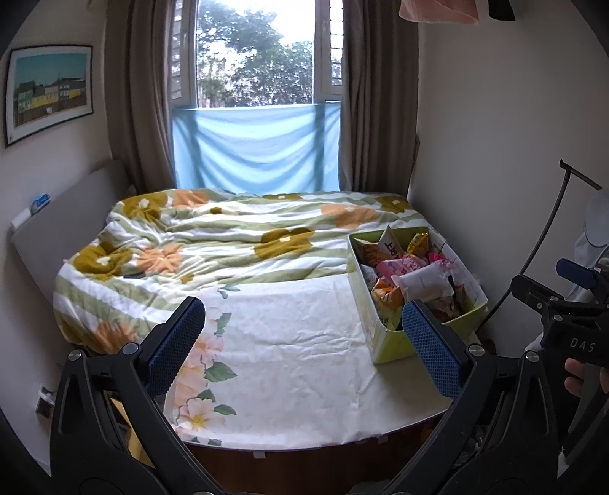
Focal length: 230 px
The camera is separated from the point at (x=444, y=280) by 37.7 centimetres.
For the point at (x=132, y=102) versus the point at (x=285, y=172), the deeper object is the point at (x=285, y=172).
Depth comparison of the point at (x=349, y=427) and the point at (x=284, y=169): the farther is the point at (x=284, y=169).
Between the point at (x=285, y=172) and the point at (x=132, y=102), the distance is 124.2 centimetres.
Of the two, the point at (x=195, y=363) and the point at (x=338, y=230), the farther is the point at (x=338, y=230).
